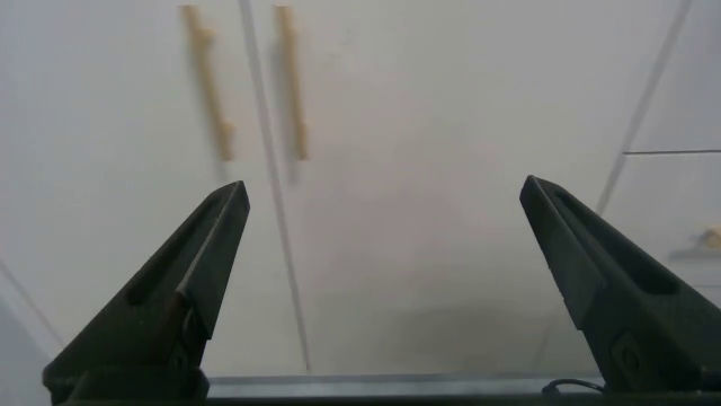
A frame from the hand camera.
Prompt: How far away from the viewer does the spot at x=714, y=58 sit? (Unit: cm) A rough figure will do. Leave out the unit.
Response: 36

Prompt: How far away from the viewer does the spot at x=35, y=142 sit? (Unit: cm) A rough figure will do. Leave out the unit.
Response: 40

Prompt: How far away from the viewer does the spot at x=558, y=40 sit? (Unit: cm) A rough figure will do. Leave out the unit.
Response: 35

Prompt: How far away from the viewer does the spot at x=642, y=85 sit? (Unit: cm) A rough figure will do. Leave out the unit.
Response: 38

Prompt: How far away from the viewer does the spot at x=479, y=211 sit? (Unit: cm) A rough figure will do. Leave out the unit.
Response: 47

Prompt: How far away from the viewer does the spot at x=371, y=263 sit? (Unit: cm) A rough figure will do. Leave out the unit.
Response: 52

